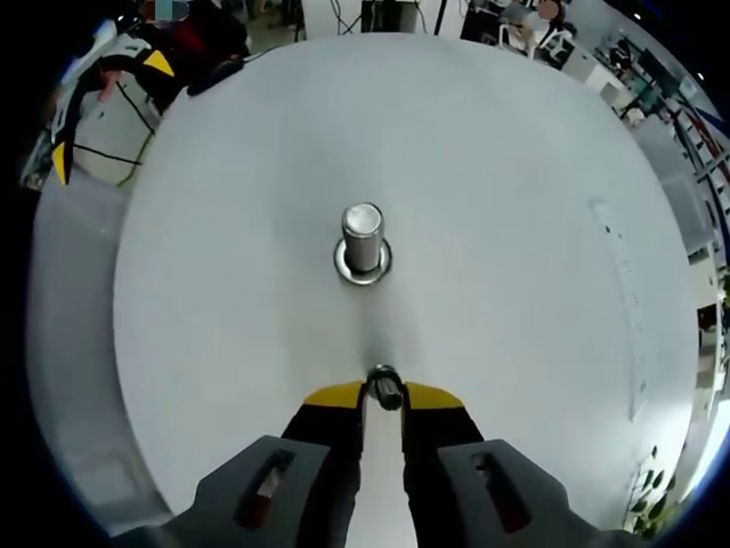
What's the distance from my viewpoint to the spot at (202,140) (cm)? The camera sees the spot at (202,140) at a depth of 19.8 centimeters.
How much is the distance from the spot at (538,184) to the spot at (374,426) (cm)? The spot at (538,184) and the spot at (374,426) sit about 25.8 centimeters from each other.
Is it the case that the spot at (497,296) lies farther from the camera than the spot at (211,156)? nope
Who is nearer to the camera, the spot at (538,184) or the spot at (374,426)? Between the spot at (538,184) and the spot at (374,426), the one more in the foreground is the spot at (374,426).
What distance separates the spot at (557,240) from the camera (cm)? The spot at (557,240) sits 17.3 centimeters from the camera.
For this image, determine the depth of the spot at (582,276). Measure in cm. From the lens, the spot at (582,276) is about 16.6 centimeters away.
